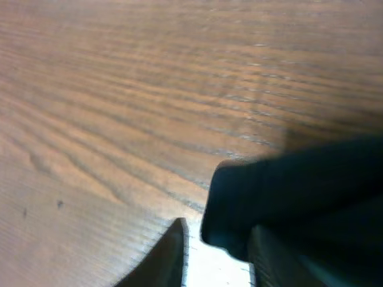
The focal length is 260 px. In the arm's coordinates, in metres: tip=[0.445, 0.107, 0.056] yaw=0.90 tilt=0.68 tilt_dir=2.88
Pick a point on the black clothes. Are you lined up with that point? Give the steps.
Black clothes: pixel (346, 191)
Going straight down, the gripper lands at: (248, 220)
Gap right in the image ≈ 0.053 m
Gap up in the image ≈ 0.017 m
Image right, in the arm's axes = (cos(yaw), sin(yaw)) = (cos(0.90), sin(0.90)) = (0.622, 0.783)
Image up, in the arm's axes = (-sin(yaw), cos(yaw)) = (-0.783, 0.622)
Move = gap right × image right + gap up × image up = 0.053 × (0.622, 0.783) + 0.017 × (-0.783, 0.622) = (0.020, 0.052) m
Target = tip + move = (0.445, 0.107) + (0.020, 0.052) = (0.465, 0.159) m
Distance to move = √(0.020² + 0.052²) = 0.056 m
Lined up (within 0.02 m)? 0.056 ≥ 0.02, so no
